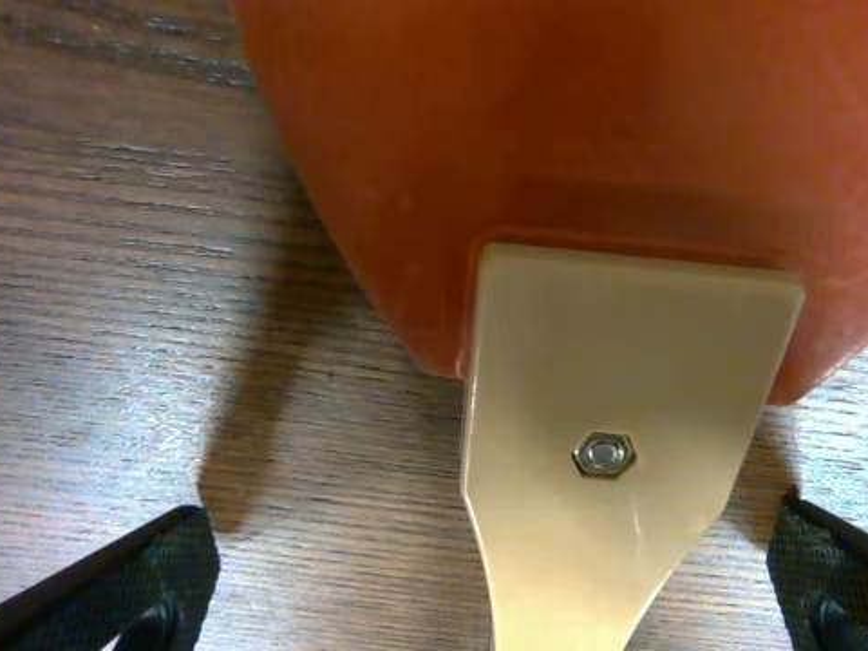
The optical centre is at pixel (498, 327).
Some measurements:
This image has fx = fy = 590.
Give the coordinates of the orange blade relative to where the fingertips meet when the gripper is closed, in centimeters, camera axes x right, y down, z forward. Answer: [1.5, -5.4, -3.7]
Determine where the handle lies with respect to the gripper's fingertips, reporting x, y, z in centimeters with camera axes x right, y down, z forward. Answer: [1.5, -1.6, -2.4]
